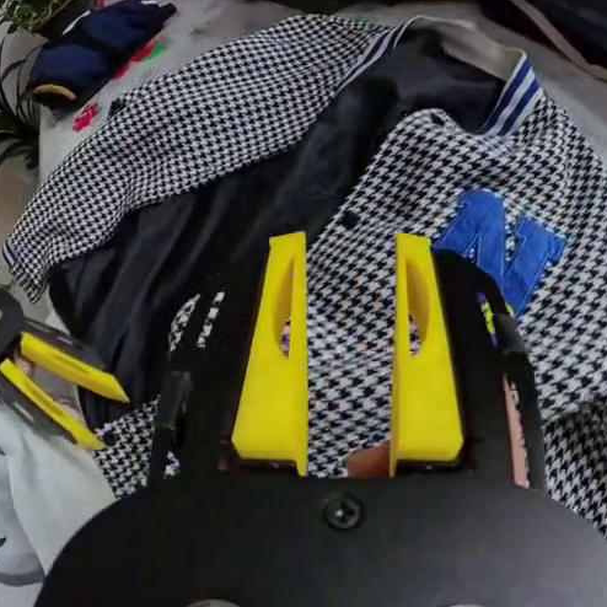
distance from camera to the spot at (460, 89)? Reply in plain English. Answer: The z-distance from the camera to the spot at (460, 89) is 26.9 centimetres.
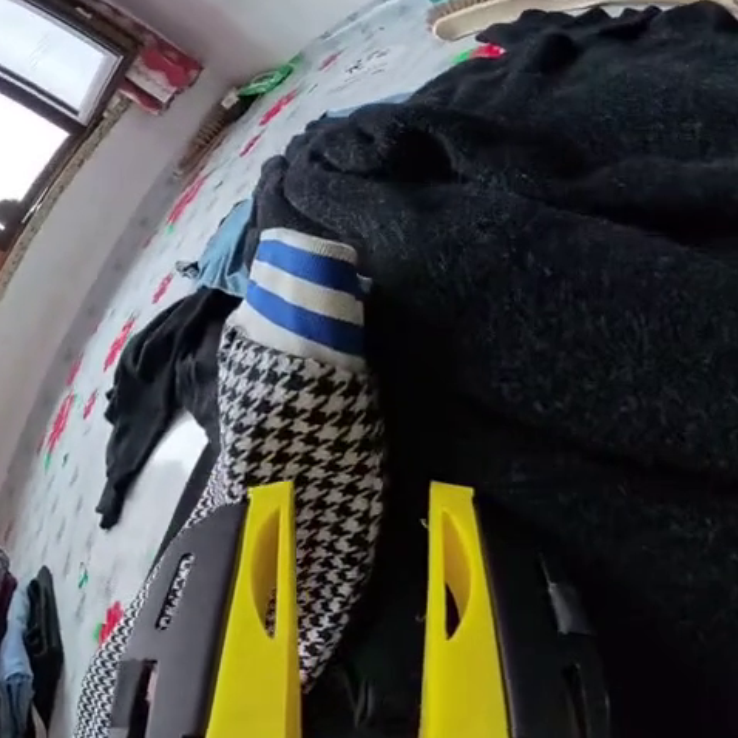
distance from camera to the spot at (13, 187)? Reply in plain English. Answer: The z-distance from the camera to the spot at (13, 187) is 128.7 centimetres.
